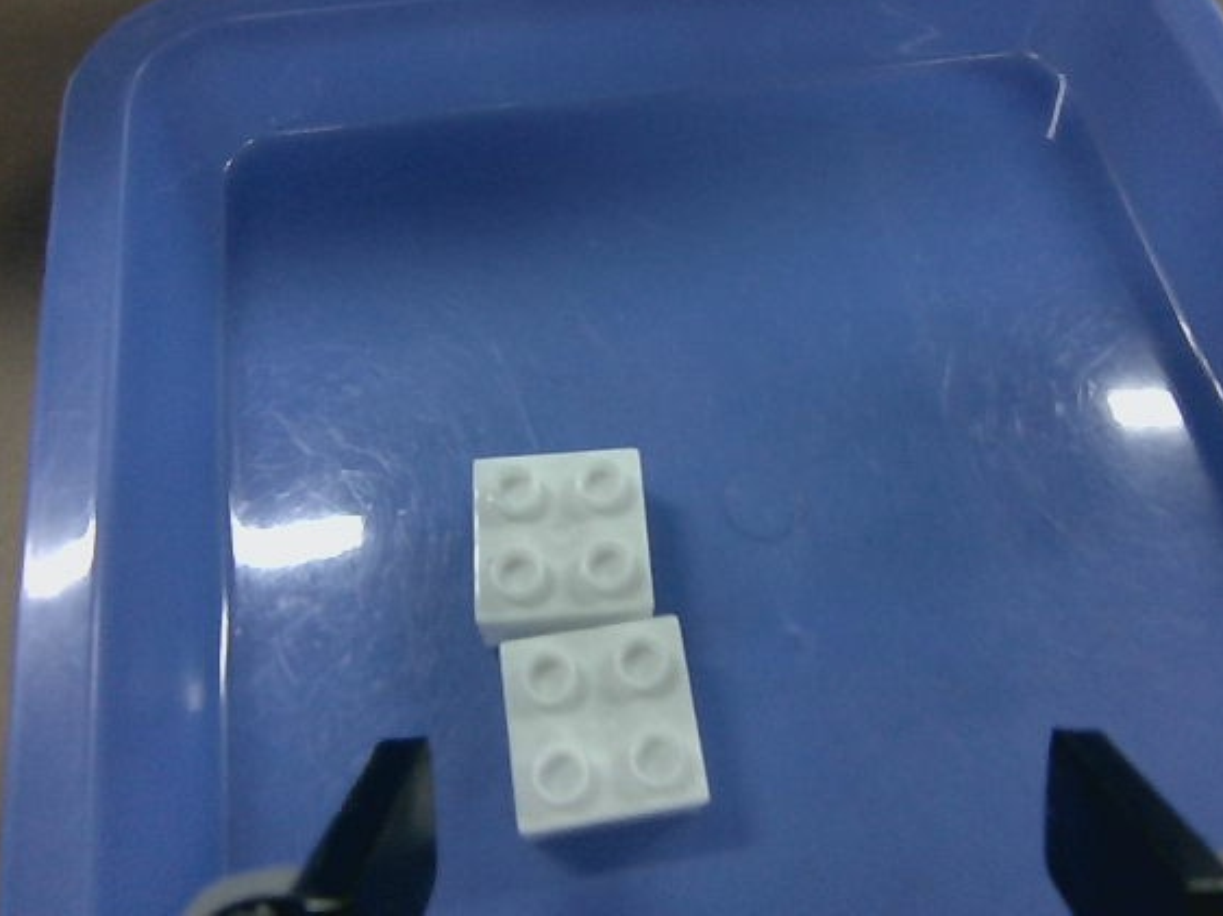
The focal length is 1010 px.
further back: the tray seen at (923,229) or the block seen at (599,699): The tray
